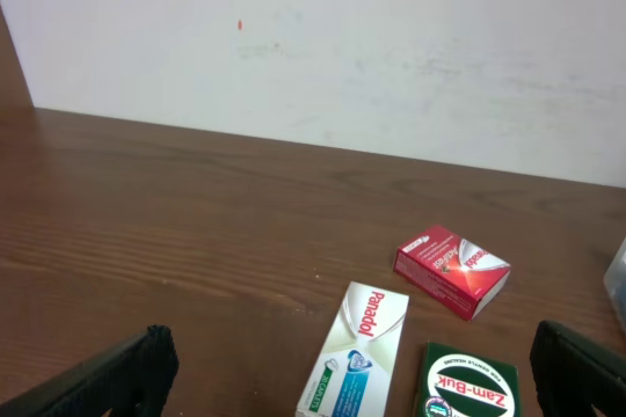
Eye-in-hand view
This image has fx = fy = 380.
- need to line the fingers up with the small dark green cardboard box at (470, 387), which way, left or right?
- Right.
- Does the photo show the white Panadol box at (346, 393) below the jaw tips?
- Yes.
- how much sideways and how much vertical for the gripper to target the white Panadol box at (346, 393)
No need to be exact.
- Right by 0 centimetres / down by 13 centimetres.
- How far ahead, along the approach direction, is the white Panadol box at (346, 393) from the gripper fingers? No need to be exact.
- About 9 centimetres.
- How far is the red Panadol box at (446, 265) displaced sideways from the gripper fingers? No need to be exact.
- Right by 9 centimetres.
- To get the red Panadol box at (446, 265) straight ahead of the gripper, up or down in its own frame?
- Down.
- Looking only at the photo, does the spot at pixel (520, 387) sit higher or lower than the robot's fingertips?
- Lower.
